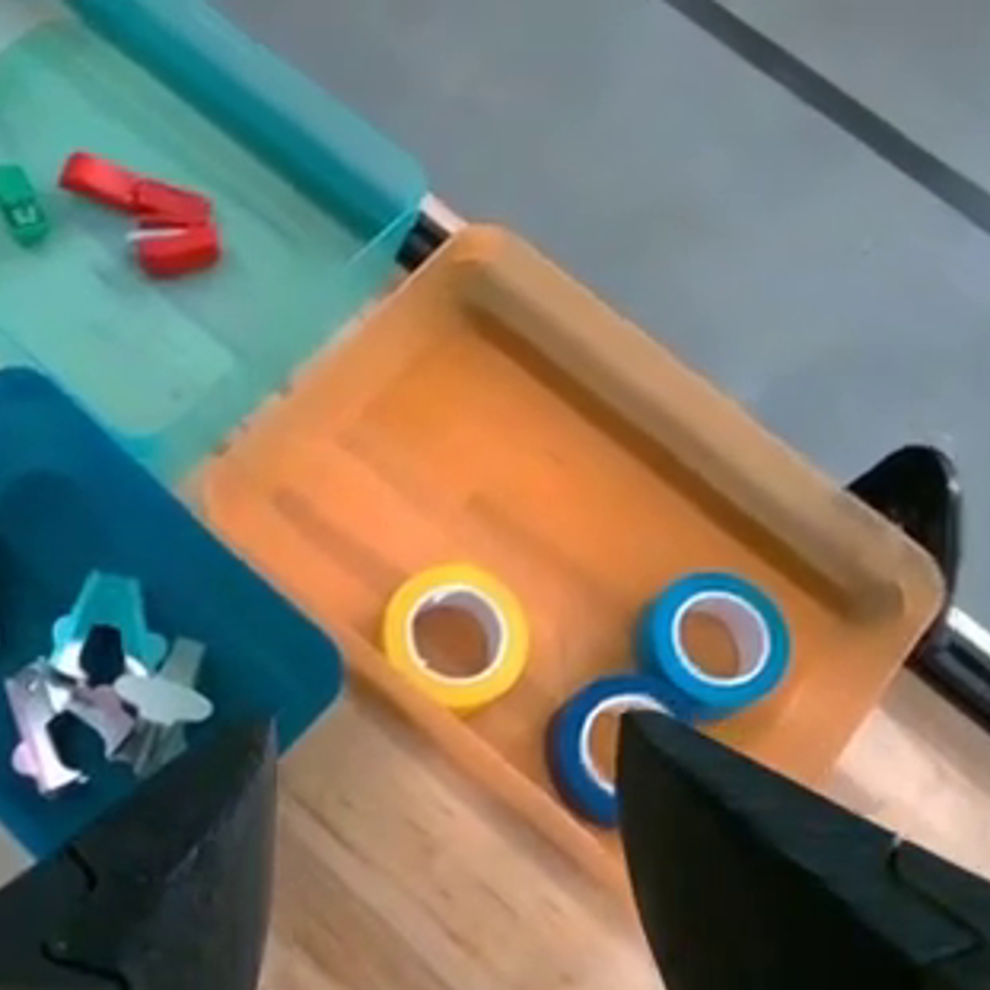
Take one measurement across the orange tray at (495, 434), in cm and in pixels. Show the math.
Real span ≈ 19.2 cm
Edge pixels: (428, 733), (705, 380)
Span in pixels = √((705 − 428)² + (733 − 380)²) = 449 px
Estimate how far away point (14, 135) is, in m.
0.52
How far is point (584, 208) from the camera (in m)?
1.61
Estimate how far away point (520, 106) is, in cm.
166.4
